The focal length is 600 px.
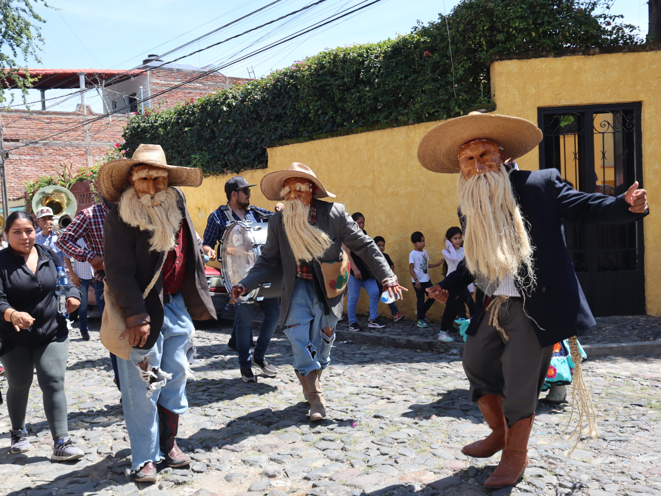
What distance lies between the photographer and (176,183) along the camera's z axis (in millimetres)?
4301

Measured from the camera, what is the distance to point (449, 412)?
495 centimetres

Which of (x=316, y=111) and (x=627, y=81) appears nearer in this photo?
(x=627, y=81)

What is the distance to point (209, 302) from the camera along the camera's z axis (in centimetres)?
414

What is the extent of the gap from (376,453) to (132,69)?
1734 centimetres

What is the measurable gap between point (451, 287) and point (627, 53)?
7198 millimetres

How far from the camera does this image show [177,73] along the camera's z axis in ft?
97.3

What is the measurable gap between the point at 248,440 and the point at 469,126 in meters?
2.74

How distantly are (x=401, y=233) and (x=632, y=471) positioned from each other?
6.85 metres

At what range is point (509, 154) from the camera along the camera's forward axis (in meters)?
3.80

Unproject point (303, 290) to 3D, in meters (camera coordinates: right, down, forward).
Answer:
(-0.22, 0.35, 4.97)

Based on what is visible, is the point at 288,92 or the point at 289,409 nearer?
the point at 289,409

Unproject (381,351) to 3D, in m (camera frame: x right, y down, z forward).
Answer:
(0.69, 1.42, 8.24)

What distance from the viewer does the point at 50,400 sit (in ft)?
14.1

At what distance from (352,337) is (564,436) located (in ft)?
16.7

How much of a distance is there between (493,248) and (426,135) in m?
0.88

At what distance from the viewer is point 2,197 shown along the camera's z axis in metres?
25.6

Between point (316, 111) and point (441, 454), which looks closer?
point (441, 454)

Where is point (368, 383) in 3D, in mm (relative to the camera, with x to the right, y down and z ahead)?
(383, 1379, 6156)

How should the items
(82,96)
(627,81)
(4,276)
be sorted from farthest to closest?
(82,96) > (627,81) > (4,276)

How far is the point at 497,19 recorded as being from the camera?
9.06 metres

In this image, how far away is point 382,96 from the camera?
10375 mm

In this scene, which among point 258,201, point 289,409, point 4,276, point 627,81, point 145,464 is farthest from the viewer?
point 258,201
